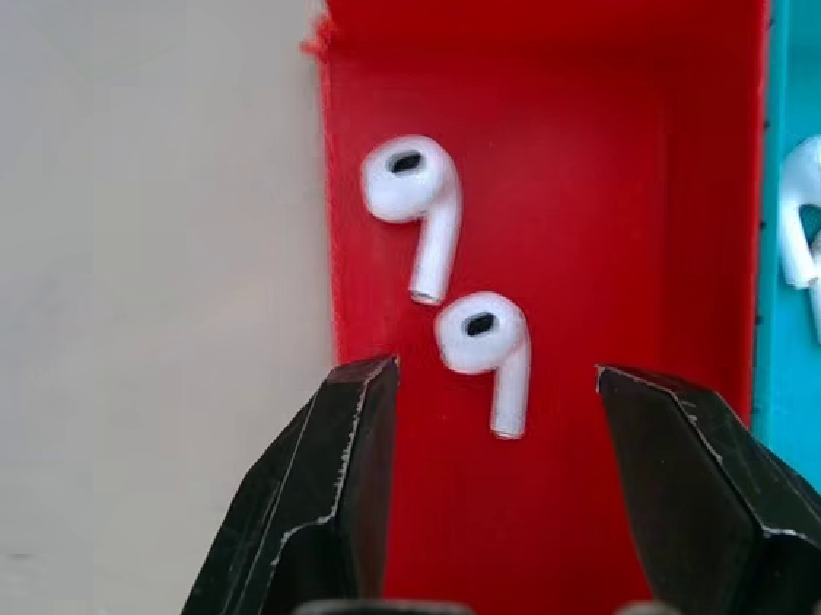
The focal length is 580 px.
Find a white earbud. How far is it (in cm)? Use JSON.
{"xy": [481, 330], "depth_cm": 13.3}
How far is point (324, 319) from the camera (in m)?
0.14
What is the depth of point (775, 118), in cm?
10.7
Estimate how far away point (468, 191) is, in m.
0.14
